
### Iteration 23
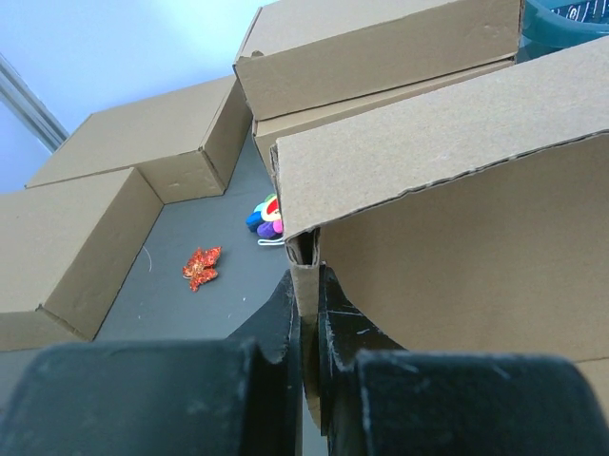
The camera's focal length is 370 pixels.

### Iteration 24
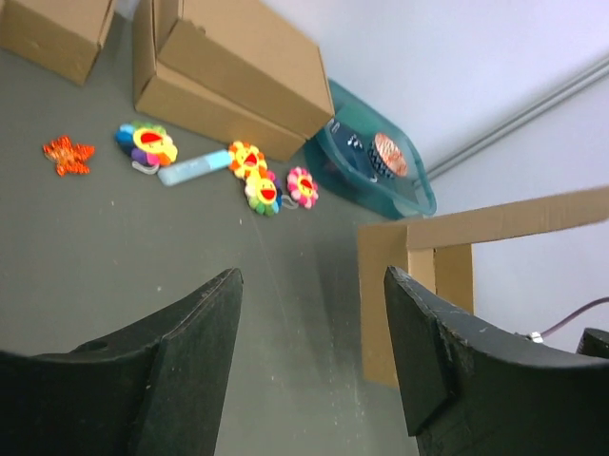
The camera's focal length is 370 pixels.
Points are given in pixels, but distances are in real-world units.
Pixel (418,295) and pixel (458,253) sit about 521 millimeters from each other.
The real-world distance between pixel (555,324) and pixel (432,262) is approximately 378 millimeters.
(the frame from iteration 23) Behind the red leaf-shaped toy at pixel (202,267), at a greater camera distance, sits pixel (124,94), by 235 millimeters.
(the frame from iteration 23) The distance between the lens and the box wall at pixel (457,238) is 163 millimeters.
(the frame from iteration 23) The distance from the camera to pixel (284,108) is 383 millimeters.
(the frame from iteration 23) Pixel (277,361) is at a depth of 42 millimeters.
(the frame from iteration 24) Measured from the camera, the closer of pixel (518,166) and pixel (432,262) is pixel (432,262).
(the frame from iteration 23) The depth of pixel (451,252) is 167 millimeters.
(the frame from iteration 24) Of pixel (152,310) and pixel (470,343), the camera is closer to pixel (470,343).
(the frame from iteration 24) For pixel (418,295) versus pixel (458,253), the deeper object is pixel (458,253).
